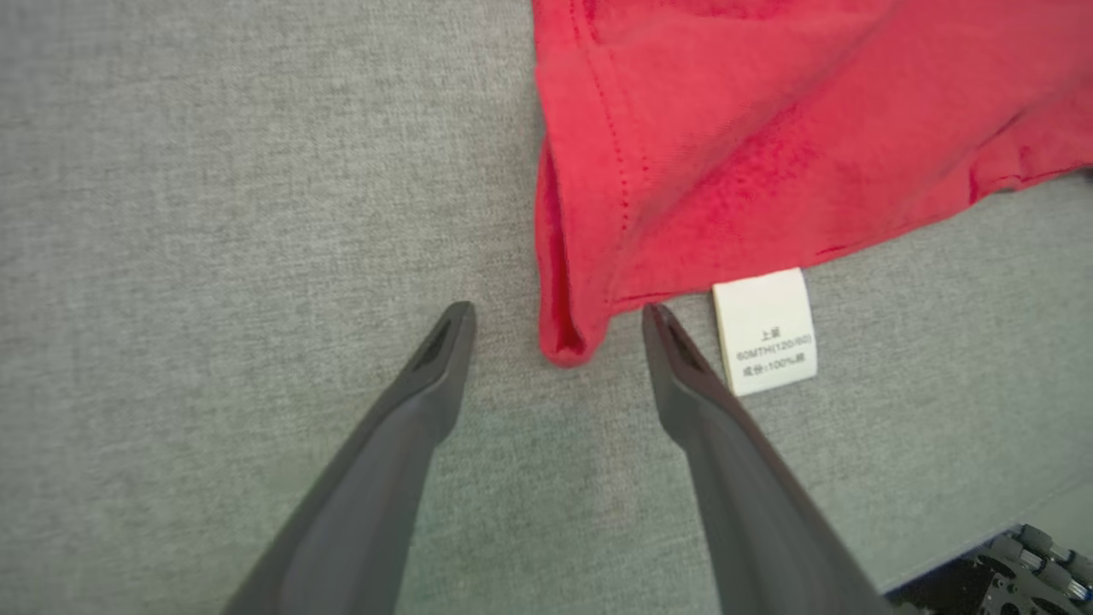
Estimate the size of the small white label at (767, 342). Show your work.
Actual size ≈ 3.2 cm
Edges: (755, 278), (777, 388)
Size in pixels = sqrt((777 - 755)^2 + (388 - 278)^2) = 112 px
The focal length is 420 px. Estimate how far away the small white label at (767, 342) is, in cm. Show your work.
Depth = focal length * actual size / size in pixels = 420 * 3.2 / 112 = 12.0 cm
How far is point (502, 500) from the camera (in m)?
0.10
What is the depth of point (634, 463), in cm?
11.0
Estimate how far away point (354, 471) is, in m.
0.06
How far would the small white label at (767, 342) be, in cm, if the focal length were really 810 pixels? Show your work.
Depth = focal length * actual size / size in pixels = 810 * 3.2 / 112 = 23.1 cm
